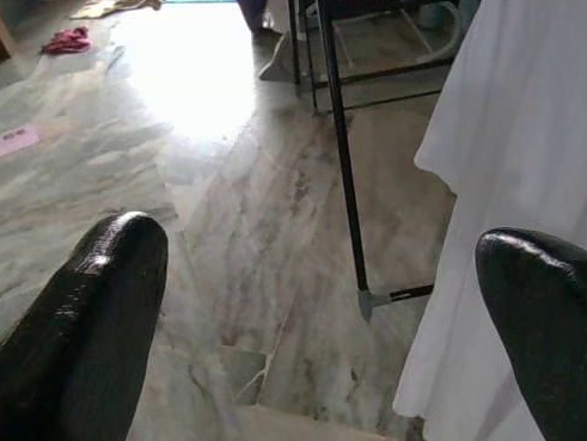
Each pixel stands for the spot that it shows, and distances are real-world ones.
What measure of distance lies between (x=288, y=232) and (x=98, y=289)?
37.87 inches

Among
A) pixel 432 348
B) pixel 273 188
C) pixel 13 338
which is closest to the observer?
pixel 13 338

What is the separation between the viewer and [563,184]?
0.324 meters

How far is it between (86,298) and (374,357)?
2.636ft

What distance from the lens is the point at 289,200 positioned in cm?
110.0

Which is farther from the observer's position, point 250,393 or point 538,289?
point 250,393

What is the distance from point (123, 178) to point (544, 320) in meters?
1.251

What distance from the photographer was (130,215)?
0.307 ft

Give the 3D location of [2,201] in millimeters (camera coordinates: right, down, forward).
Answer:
(-750, -50, 1226)

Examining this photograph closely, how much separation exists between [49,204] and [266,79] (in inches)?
27.66

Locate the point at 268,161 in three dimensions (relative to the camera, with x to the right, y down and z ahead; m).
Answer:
(-0.064, -0.148, 1.203)

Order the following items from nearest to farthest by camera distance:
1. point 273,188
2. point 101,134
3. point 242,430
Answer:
point 242,430
point 273,188
point 101,134

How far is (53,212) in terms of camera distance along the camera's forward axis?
117.1 centimetres

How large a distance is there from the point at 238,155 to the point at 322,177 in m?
0.239

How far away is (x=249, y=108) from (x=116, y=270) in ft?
4.418

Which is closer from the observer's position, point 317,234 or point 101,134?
point 317,234

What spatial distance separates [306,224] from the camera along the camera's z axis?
104.2 cm

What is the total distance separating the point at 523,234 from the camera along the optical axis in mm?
93

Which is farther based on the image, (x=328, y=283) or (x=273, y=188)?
(x=273, y=188)

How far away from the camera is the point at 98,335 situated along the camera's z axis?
66 mm

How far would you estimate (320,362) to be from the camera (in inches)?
32.62

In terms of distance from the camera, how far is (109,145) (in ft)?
4.381

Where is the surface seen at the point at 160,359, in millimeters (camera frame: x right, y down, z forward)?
(-239, 249, 866)
